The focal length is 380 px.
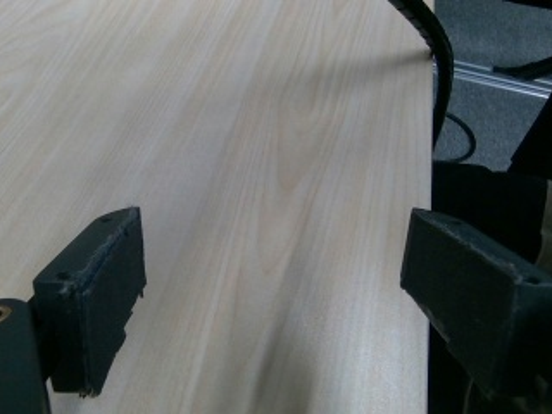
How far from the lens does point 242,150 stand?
0.639 feet

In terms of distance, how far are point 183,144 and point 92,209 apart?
0.186ft

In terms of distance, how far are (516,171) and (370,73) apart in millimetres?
312

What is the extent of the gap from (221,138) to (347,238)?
8.3cm

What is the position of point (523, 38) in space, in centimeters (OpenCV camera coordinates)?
(90.3, -61.8, 145.6)

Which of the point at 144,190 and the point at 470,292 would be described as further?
the point at 144,190

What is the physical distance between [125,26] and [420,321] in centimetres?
24.1

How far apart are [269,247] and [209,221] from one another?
0.099 feet

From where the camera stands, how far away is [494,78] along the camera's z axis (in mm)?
1302

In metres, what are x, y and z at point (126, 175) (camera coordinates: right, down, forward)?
(-0.074, -0.016, 0.179)

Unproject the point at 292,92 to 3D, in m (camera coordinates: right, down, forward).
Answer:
(0.009, -0.067, 0.221)

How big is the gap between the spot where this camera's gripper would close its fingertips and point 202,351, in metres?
0.063

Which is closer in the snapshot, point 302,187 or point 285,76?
point 302,187

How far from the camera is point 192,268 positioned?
0.522 ft

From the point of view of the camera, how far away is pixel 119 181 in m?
0.176

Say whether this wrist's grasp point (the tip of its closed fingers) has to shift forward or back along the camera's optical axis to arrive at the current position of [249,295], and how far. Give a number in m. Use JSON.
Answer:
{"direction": "forward", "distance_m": 0.043}

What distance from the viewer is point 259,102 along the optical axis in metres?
0.214

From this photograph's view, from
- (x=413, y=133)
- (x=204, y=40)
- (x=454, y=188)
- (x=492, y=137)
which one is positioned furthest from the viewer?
(x=492, y=137)

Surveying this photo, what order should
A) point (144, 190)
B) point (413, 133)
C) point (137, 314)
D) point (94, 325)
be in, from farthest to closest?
point (413, 133)
point (144, 190)
point (137, 314)
point (94, 325)

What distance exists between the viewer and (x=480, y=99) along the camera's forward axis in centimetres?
124.6

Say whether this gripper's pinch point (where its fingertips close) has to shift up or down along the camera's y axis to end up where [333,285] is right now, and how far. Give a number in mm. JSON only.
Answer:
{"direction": "down", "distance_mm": 26}

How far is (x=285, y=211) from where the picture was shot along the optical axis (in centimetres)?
18.0

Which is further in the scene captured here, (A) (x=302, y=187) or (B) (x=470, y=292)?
(A) (x=302, y=187)

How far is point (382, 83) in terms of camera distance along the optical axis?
234 mm

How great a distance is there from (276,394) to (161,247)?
3.00 inches

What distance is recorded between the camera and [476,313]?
0.255ft

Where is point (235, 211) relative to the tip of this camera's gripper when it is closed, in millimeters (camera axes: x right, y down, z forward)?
(-18, -6, 62)
